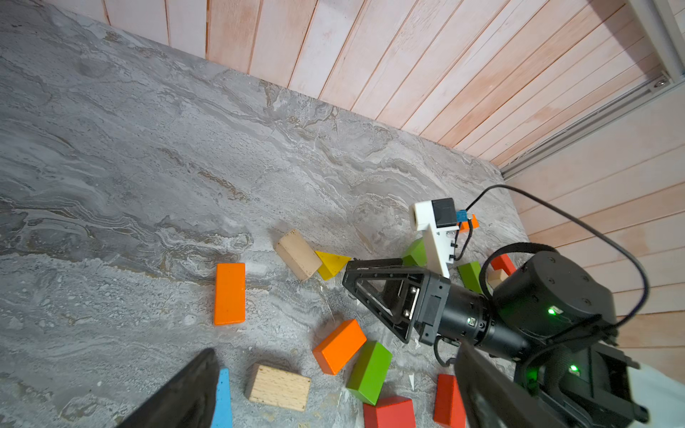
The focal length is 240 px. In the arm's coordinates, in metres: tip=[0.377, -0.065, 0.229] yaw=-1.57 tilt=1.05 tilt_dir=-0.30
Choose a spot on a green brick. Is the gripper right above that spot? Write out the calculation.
Green brick: at (365, 384)
Where the gripper would land: (248, 358)
Offset right in the image ≈ 0.133 m
Offset up in the image ≈ -0.025 m
Image right, in the arm's axes = (cos(yaw), sin(yaw)) = (cos(-1.57), sin(-1.57)) = (0.001, -1.000)
Image up, in the arm's axes = (-sin(yaw), cos(yaw)) = (1.000, 0.001)
Move = offset right × image right + offset up × image up = 0.133 × (0.001, -1.000) + (-0.025) × (1.000, 0.001) = (-0.025, -0.133) m
New position = tip + move = (0.377, -0.065) + (-0.025, -0.133) = (0.352, -0.198) m
Length of the move = √((-0.025)² + (-0.133)²) = 0.135 m
Lined up (within 0.02 m)? 0.135 ≥ 0.02, so no
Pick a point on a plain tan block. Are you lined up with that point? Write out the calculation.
Plain tan block: at (293, 248)
Where the gripper would land: (248, 358)
Offset right in the image ≈ 0.032 m
Offset up in the image ≈ 0.114 m
Image right, in the arm's axes = (cos(yaw), sin(yaw)) = (cos(-1.57), sin(-1.57)) = (0.001, -1.000)
Image up, in the arm's axes = (-sin(yaw), cos(yaw)) = (1.000, 0.001)
Move = offset right × image right + offset up × image up = 0.032 × (0.001, -1.000) + 0.114 × (1.000, 0.001) = (0.114, -0.032) m
New position = tip + move = (0.377, -0.065) + (0.114, -0.032) = (0.491, -0.097) m
Length of the move = √(0.114² + (-0.032)²) = 0.118 m
Lined up (within 0.02 m)? 0.118 ≥ 0.02, so no
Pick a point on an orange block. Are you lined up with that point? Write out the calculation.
Orange block: at (343, 342)
Where the gripper would land: (248, 358)
Offset right in the image ≈ 0.104 m
Offset up in the image ≈ 0.015 m
Image right, in the arm's axes = (cos(yaw), sin(yaw)) = (cos(-1.57), sin(-1.57)) = (0.001, -1.000)
Image up, in the arm's axes = (-sin(yaw), cos(yaw)) = (1.000, 0.001)
Move = offset right × image right + offset up × image up = 0.104 × (0.001, -1.000) + 0.015 × (1.000, 0.001) = (0.015, -0.104) m
New position = tip + move = (0.377, -0.065) + (0.015, -0.104) = (0.392, -0.169) m
Length of the move = √(0.015² + (-0.104)²) = 0.105 m
Lined up (within 0.02 m)? 0.105 ≥ 0.02, so no
